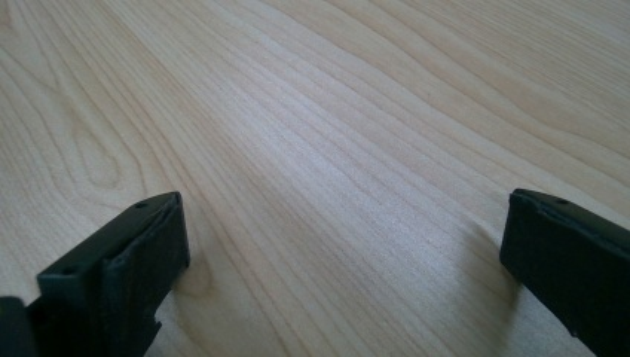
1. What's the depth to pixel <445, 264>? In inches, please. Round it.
around 4 inches
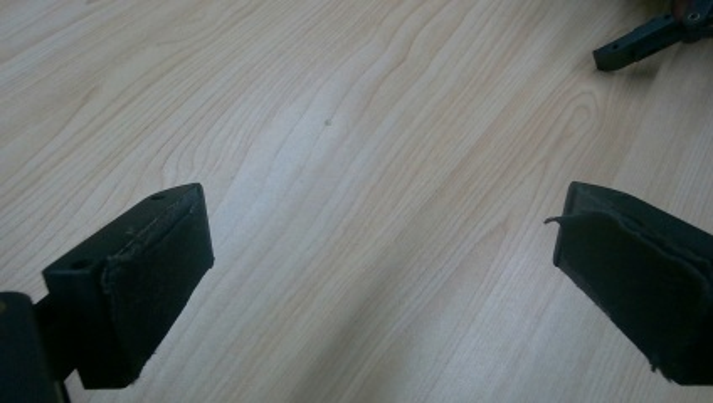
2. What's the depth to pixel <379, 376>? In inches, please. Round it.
around 6 inches
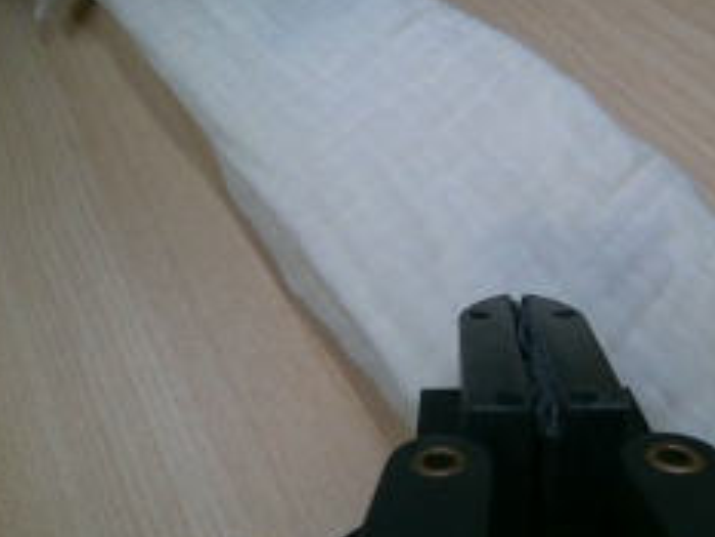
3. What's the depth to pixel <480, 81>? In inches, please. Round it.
around 6 inches
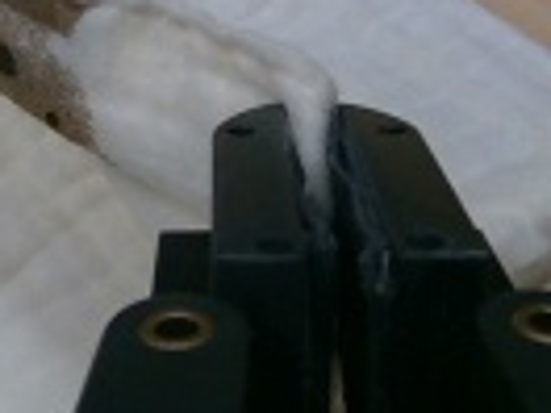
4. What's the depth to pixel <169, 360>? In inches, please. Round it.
around 3 inches
